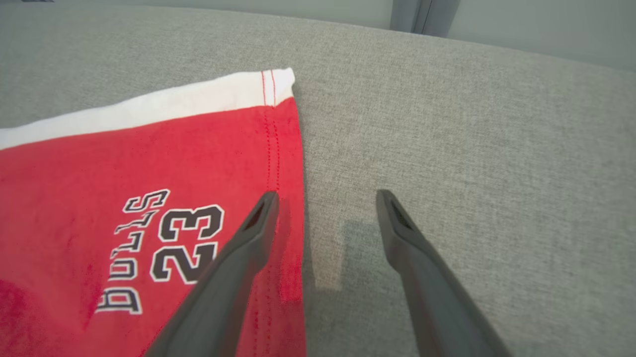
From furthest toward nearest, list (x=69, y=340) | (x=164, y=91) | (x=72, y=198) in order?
1. (x=164, y=91)
2. (x=72, y=198)
3. (x=69, y=340)

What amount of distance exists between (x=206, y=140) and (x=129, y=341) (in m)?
0.099

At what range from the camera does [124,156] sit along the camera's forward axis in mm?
138

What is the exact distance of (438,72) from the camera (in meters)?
0.148

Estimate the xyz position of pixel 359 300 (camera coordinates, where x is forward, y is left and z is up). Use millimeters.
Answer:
(106, -17, -53)

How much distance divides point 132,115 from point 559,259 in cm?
23.7

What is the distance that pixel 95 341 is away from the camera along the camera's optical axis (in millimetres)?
95

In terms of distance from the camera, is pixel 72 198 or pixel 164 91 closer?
pixel 72 198

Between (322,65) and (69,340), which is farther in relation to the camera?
(322,65)

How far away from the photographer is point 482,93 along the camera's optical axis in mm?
139

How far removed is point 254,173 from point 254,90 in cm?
5.4

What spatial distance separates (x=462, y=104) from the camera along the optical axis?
5.36 inches

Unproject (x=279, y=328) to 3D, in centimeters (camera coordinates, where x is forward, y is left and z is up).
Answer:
(9.8, 1.6, -6.1)

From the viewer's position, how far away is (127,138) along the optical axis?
14.4 centimetres

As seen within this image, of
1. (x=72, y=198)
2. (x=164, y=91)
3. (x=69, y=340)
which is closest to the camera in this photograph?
(x=69, y=340)

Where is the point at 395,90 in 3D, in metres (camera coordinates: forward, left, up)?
(0.144, -0.044, 0.051)

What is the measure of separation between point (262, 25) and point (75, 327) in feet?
0.687

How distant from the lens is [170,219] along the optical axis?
11.9cm

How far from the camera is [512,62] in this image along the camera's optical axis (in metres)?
0.147

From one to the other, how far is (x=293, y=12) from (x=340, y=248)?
49.2cm

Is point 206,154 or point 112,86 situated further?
point 112,86

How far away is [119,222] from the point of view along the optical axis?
0.122 meters

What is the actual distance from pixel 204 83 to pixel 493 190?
0.562ft
